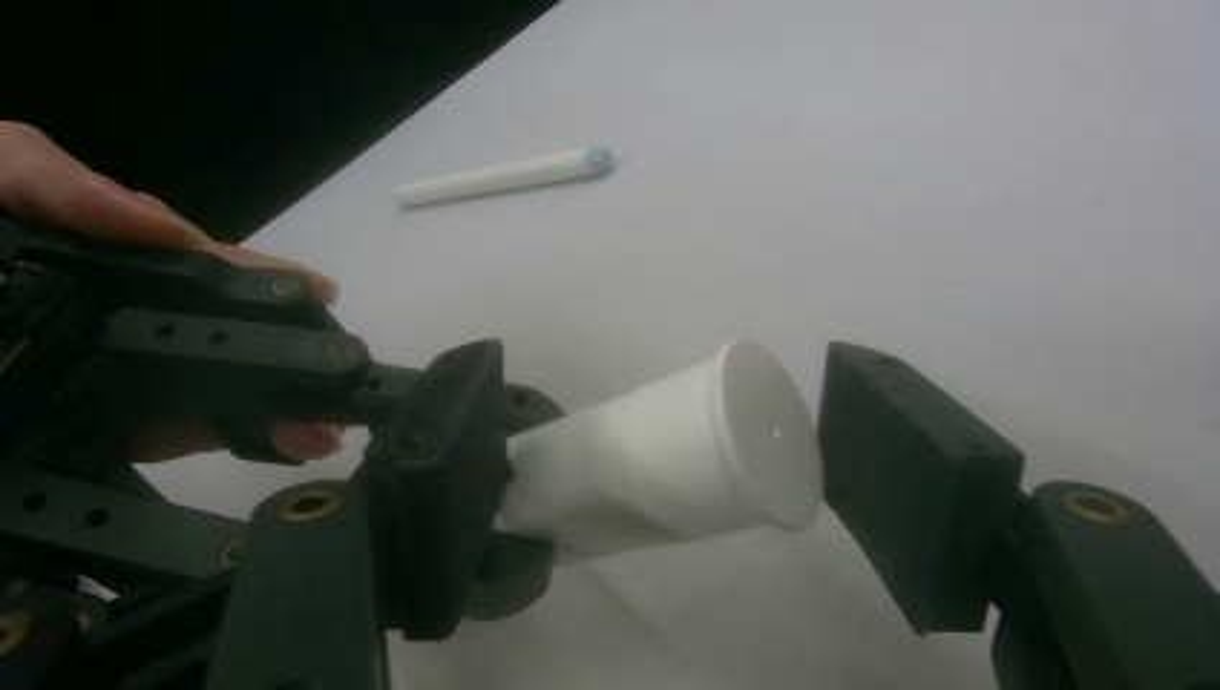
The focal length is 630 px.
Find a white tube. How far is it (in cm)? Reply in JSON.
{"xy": [683, 464], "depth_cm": 8.3}
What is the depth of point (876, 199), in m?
0.197
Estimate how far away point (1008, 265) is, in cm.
15.9
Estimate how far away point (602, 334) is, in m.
0.209
